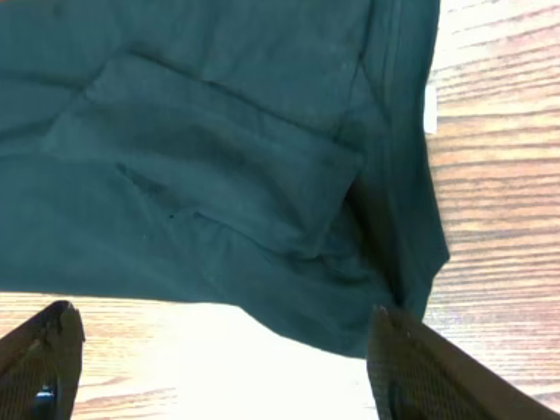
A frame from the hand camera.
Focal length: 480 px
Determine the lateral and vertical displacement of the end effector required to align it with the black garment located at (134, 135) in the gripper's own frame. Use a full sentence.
To center the black garment located at (134, 135) on the tool axis, the gripper moves 5.6 centimeters to the left and 4.0 centimeters down.
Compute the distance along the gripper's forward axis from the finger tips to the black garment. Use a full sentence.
In the pointing direction, the distance still to close between the jaws and the black garment is 19.9 centimeters.
